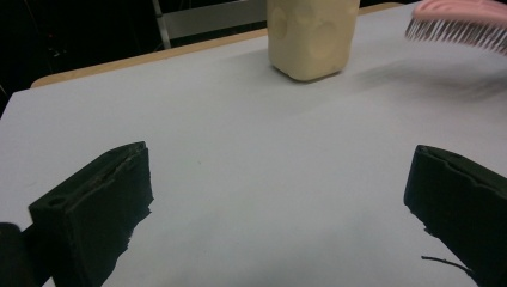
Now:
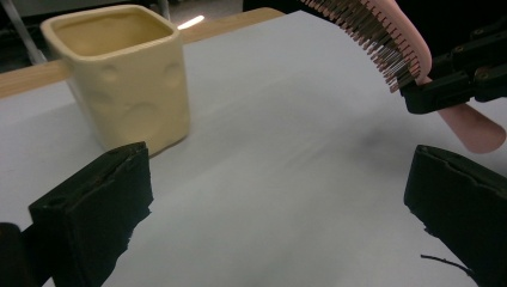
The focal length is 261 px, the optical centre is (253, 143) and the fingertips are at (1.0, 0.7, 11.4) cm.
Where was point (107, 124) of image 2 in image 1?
[301, 38]
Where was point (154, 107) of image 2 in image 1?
[335, 28]
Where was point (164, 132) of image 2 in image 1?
[333, 57]
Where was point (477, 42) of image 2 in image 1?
out of view
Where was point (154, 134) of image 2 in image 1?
[327, 57]
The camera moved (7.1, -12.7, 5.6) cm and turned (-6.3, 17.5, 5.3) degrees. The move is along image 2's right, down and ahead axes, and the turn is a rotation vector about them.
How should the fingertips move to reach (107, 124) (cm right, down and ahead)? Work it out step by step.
Match in image 1: (301, 38)
Lens distortion: small
With the camera's turn undone = (301, 38) rotated by (6.3, -17.5, -5.3) degrees = (209, 3)
Parallax in y = 3 - 124 = -121 px
Pixels from centre = 3 - 143 = -140 px
Depth = (focal length * move down - pixels from centre * move ahead) / parallax = (261 * (-12.7) - (-140) * 5.6) / (-121) = (-3314.7 - (-784)) / (-121) = -2530.7 / (-121) = 20.9 cm
Right of the camera = (x - centre x) * depth / focal length = (107 - 253) * 20.9 / 261 = -11.7 cm
Down from the camera = (y - centre y) * depth / focal length = (124 - 143) * 20.9 / 261 = -1.5 cm
Offset = (right, down, depth) - fingertips = (-11.7, -1.5, 20.9) - (1.0, 0.7, 11.4) = (-12.7, -2.2, 9.5) cm
If I closed now, would that point be between the fingertips? no
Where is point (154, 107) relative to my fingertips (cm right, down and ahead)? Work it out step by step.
Match in image 1: (335, 28)
Lens distortion: small
With the camera's turn undone = (335, 28) rotated by (6.3, -17.5, -5.3) degrees = (243, -6)
Parallax in y = -6 - 107 = -113 px
Pixels from centre = -6 - 143 = -149 px
Depth = (focal length * move down - pixels from centre * move ahead) / parallax = (261 * (-12.7) - (-149) * 5.6) / (-113) = (-3314.7 - (-834.4)) / (-113) = -2480.3 / (-113) = 21.9 cm
Right of the camera = (x - centre x) * depth / focal length = (154 - 253) * 21.9 / 261 = -8.3 cm
Down from the camera = (y - centre y) * depth / focal length = (107 - 143) * 21.9 / 261 = -3.0 cm
Offset = (right, down, depth) - fingertips = (-8.3, -3.0, 21.9) - (1.0, 0.7, 11.4) = (-9.3, -3.7, 10.5) cm
If I closed now, would that point be between the fingertips? no
